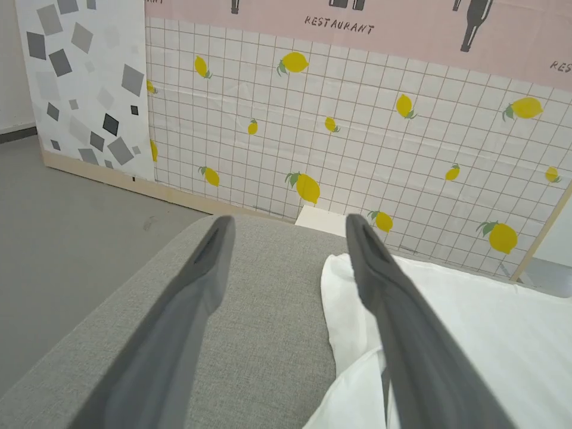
By my estimate, the lemon-patterned panel near x=351, y=120 is 81.7 cm from the camera.
By my estimate, the spot at x=369, y=381 is 23.7 cm from the camera.
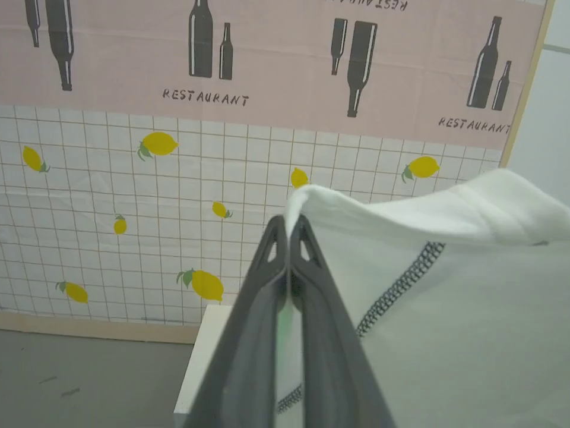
By my estimate, the wall panel near x=135, y=179 is 63.8 cm from the camera.
By my estimate, the white box near x=200, y=338 is 67.5 cm from the camera.
